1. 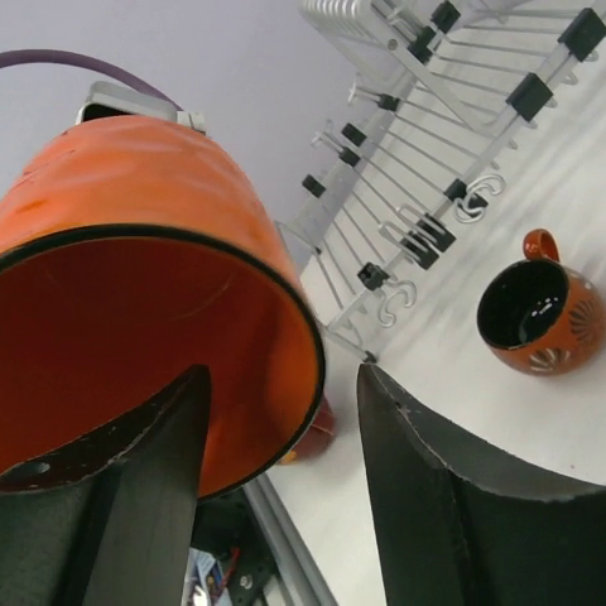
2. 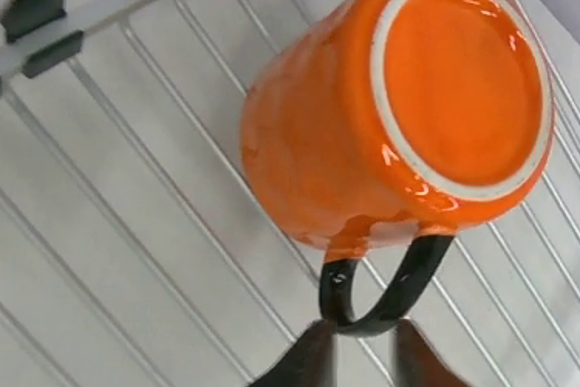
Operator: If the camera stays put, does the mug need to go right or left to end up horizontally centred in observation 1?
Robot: left
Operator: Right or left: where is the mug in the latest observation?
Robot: right
